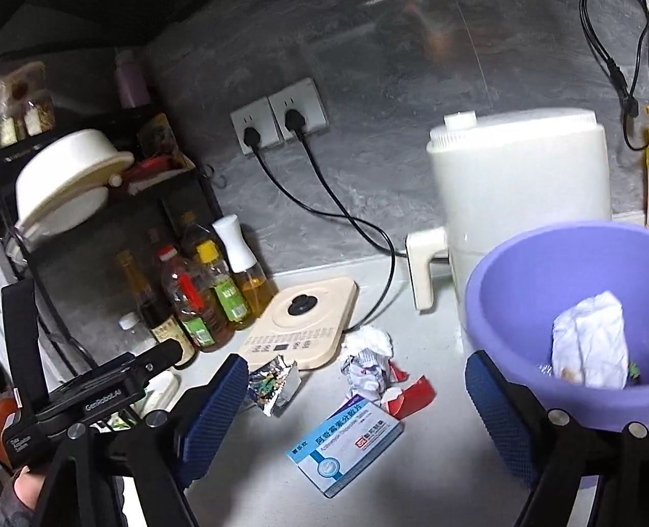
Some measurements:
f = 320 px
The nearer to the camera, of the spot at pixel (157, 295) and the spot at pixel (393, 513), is the spot at pixel (393, 513).
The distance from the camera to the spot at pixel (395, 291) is 540 mm.
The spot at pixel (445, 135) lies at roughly 262 mm from the camera.
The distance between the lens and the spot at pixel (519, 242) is 220 mm.
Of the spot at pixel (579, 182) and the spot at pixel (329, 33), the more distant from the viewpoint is the spot at pixel (329, 33).
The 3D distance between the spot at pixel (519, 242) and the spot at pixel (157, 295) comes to 565 mm.
